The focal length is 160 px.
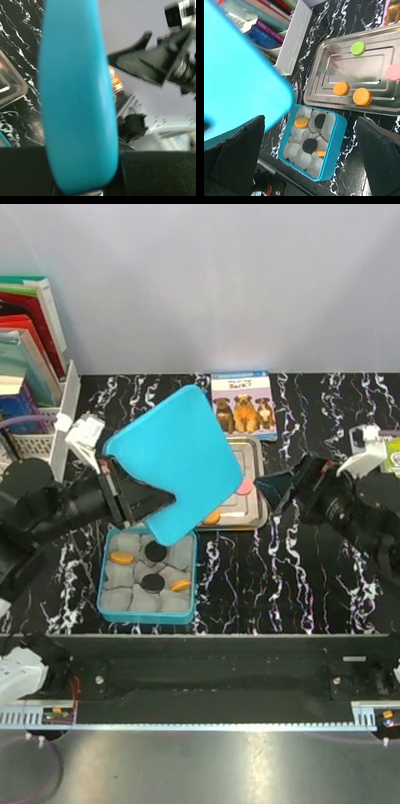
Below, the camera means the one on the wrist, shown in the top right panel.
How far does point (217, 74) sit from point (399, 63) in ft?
1.345

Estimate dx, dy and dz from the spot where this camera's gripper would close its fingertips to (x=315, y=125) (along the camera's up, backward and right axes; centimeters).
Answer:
(-6.5, -35.3, 3.7)

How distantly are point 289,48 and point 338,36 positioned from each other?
217 mm

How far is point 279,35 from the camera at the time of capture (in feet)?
2.286

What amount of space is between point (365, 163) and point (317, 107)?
1.405 feet

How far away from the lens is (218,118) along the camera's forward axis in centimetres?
22.6

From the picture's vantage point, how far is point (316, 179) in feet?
1.278

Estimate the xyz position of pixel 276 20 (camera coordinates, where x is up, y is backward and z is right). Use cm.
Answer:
(31.2, -64.7, -10.0)

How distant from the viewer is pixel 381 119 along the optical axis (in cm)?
38.6

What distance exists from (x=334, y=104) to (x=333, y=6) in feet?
1.402

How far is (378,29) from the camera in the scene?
0.458m

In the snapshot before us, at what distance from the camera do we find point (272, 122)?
0.690 ft

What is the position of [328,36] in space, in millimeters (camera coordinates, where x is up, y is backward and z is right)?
(237, -618, 103)

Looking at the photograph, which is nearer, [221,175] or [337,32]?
[221,175]

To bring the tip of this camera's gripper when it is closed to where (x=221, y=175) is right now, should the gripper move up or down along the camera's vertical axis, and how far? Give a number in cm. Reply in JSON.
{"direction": "down", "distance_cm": 1.7}

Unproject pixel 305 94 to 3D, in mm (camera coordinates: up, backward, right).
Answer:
(11, -588, 13)

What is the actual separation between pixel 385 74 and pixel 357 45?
0.141 meters

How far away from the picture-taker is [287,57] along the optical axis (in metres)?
0.677

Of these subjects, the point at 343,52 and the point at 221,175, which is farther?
the point at 343,52

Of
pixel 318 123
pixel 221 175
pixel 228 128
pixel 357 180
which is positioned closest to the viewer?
pixel 221 175

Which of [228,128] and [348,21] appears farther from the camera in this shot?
[348,21]

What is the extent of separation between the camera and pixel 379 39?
45.8cm

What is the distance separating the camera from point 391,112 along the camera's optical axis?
1.215 ft

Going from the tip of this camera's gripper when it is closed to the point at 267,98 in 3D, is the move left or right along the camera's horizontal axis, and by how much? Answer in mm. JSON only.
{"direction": "left", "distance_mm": 48}

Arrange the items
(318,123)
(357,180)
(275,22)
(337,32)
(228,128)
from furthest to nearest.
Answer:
(275,22), (337,32), (318,123), (357,180), (228,128)

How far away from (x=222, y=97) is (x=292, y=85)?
0.469 m

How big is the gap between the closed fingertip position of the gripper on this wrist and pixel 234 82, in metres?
0.113
